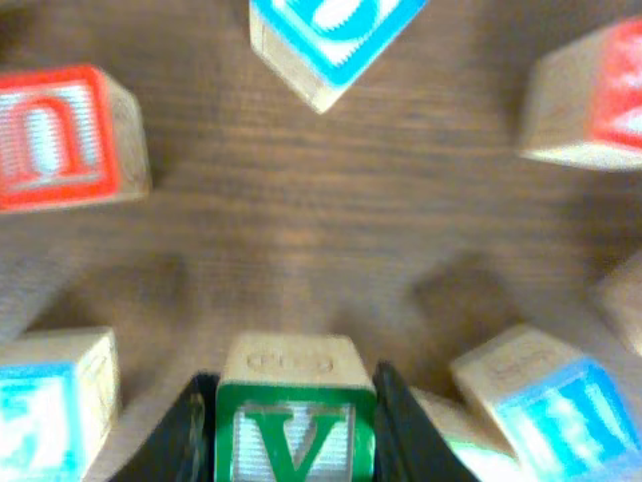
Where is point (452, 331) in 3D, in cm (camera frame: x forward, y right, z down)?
(14.7, 4.3, 3.0)

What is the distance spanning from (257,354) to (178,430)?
0.082ft

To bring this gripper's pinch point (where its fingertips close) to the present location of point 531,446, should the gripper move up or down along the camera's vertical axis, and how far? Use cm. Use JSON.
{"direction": "down", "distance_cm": 2.1}

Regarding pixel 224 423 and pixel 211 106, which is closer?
pixel 224 423

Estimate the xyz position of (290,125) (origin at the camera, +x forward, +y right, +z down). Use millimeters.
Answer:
(134, -10, -36)

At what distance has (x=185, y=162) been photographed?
131 millimetres

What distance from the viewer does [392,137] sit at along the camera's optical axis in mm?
139

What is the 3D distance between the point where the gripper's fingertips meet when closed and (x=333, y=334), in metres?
0.049

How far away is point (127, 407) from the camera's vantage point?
135 mm

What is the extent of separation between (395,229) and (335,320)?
0.035 m

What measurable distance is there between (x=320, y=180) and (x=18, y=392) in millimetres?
100

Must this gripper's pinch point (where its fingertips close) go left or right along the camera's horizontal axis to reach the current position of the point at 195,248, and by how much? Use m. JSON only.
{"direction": "left", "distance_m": 0.030}

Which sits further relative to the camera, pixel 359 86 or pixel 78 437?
pixel 359 86

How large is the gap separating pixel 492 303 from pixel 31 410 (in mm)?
138

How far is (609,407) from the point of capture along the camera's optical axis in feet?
0.397

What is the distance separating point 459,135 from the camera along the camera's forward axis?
0.142 metres

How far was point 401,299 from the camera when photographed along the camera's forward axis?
144 millimetres

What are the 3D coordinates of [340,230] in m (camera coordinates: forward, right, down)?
(0.139, 0.006, -0.003)

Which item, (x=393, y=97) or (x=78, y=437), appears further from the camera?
(x=393, y=97)

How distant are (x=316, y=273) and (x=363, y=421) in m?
0.066

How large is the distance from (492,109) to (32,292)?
0.156 meters

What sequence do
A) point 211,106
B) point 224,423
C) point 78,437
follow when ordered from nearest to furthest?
point 224,423
point 78,437
point 211,106

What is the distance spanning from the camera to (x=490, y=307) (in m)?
0.148

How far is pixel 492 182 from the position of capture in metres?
0.145

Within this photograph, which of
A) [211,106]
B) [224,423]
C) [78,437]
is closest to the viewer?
[224,423]

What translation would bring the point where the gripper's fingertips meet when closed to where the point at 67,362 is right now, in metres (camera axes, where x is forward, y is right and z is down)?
(0.010, -0.055, -0.003)

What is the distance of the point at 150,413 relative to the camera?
13.6 cm
